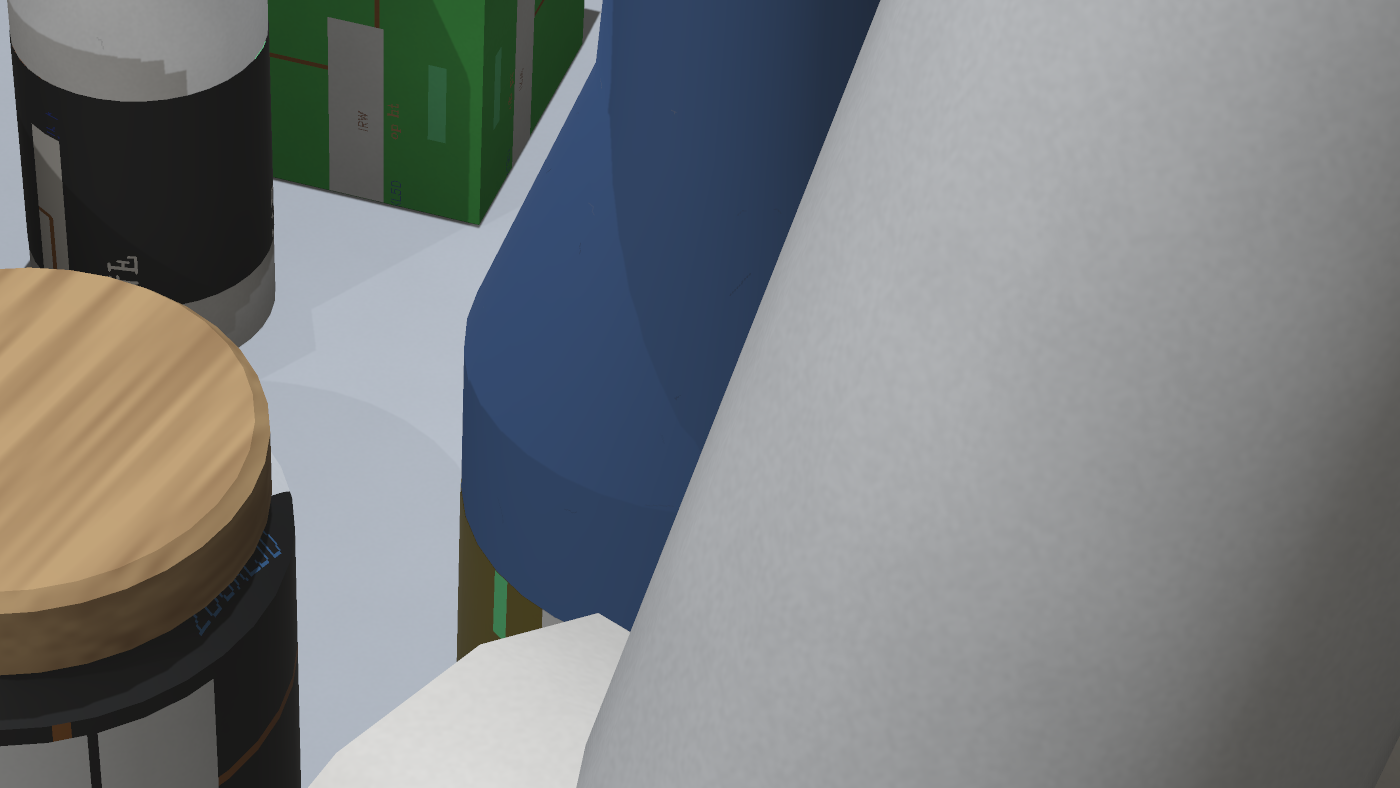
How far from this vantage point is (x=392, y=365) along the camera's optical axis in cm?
60.5

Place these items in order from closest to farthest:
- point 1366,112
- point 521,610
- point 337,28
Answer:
point 1366,112 < point 521,610 < point 337,28

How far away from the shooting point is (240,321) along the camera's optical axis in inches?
23.73

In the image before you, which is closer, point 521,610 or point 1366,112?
point 1366,112

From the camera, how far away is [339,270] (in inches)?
24.60

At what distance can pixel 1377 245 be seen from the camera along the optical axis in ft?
0.698

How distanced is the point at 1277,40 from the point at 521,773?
8.8 cm

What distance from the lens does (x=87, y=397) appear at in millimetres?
447

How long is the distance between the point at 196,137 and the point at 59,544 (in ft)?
0.515

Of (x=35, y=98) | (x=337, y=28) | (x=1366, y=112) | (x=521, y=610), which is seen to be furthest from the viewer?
(x=337, y=28)

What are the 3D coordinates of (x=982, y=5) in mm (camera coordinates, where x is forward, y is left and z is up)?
(221, -19, 26)

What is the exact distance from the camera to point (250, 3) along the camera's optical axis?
0.565m

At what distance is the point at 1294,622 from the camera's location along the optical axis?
0.223 m

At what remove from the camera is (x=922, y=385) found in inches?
8.81

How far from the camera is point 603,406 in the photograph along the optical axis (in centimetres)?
37.6

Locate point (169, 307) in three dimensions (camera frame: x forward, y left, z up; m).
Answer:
(0.462, 0.074, 0.012)

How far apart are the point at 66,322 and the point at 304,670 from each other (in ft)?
0.347

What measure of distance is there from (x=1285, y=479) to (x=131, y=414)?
10.00 inches

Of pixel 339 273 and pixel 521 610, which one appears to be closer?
pixel 521 610

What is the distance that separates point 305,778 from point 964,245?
32.5 cm

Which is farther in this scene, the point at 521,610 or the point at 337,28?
the point at 337,28

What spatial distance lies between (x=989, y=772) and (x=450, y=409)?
1.238 feet

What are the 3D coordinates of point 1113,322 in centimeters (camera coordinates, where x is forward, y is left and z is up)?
(21.6, -2.7, 0.5)
